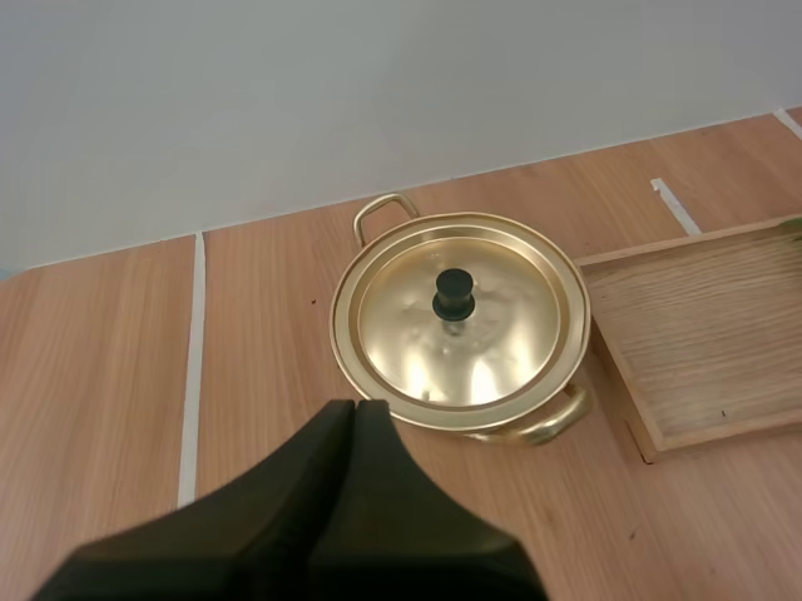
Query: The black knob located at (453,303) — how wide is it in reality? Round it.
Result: 2 centimeters
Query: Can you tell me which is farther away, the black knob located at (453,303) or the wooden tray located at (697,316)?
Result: the wooden tray
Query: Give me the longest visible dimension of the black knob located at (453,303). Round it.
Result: 3 centimeters
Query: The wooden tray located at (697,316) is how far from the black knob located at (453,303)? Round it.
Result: 21 centimeters
